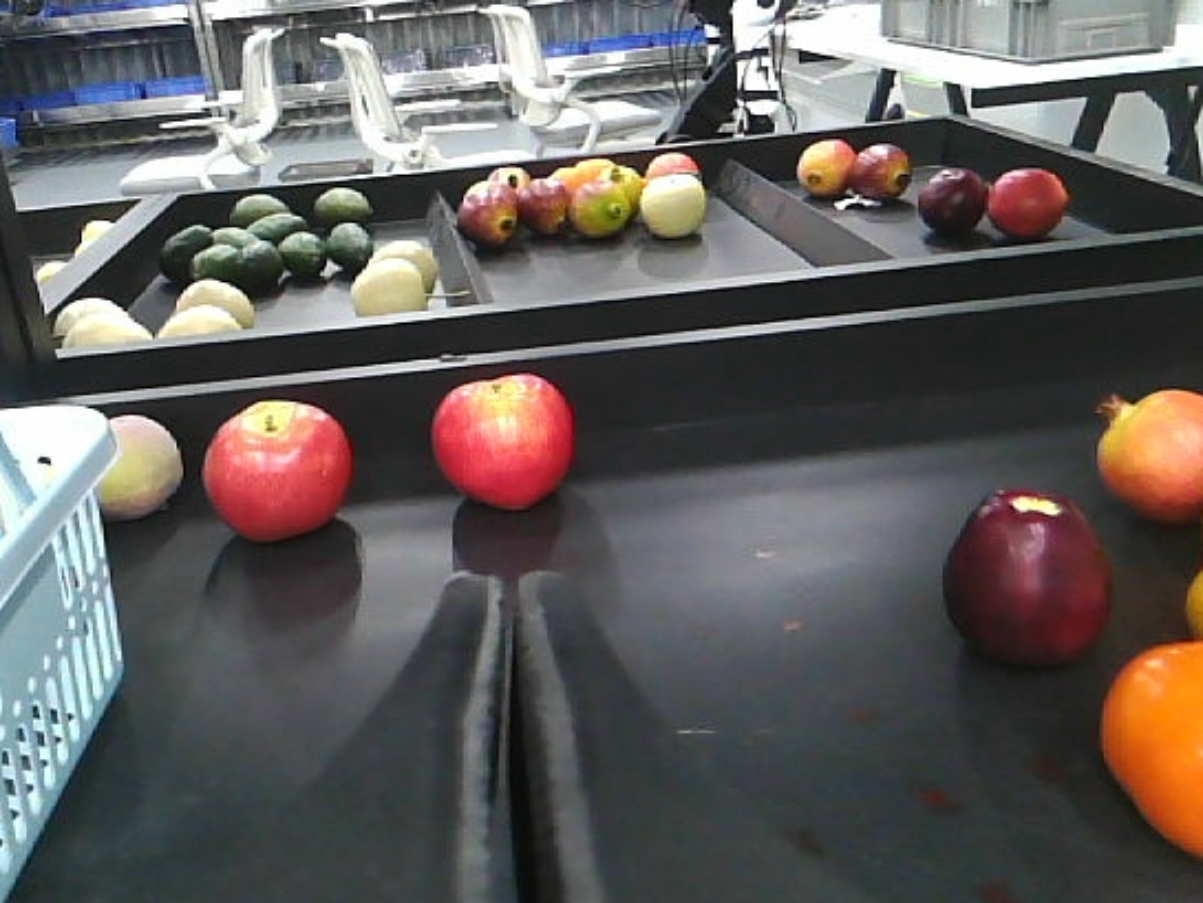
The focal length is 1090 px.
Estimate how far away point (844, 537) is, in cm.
68.5
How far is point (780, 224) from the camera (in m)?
1.360
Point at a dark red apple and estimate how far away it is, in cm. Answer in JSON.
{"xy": [1027, 577], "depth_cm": 51.7}
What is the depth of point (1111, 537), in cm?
65.5
